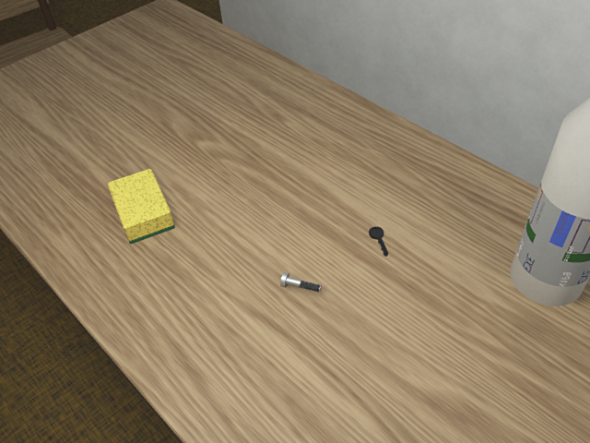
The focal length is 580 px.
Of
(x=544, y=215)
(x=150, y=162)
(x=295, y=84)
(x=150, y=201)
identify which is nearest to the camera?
(x=544, y=215)

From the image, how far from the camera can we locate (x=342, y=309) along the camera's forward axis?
0.718 m

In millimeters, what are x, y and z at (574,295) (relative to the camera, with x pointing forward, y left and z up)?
(697, -337, -89)

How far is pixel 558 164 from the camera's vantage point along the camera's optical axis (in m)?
0.585

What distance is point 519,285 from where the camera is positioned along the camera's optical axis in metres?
0.718

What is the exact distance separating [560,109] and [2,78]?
1.013m

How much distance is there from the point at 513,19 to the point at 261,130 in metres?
0.432

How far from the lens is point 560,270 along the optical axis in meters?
0.658

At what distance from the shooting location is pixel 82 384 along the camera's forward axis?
1603 millimetres

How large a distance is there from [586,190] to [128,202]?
1.894 feet

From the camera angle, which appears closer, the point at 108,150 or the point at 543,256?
the point at 543,256

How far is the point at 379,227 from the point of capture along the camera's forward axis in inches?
31.61

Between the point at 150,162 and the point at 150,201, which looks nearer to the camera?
the point at 150,201

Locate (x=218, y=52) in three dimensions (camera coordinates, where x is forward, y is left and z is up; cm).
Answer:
(114.6, 15.1, 33.5)

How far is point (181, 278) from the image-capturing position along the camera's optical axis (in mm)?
764

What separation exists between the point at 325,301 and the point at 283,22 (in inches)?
31.74

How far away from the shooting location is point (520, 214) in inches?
31.92

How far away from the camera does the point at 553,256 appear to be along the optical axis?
0.648 meters

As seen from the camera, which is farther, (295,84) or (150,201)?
(295,84)

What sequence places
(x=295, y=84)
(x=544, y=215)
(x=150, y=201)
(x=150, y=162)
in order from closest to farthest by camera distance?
(x=544, y=215) < (x=150, y=201) < (x=150, y=162) < (x=295, y=84)

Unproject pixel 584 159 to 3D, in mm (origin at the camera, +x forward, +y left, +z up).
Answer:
(552, -276, 59)

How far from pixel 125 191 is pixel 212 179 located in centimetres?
13.3

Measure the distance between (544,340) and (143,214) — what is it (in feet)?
1.759
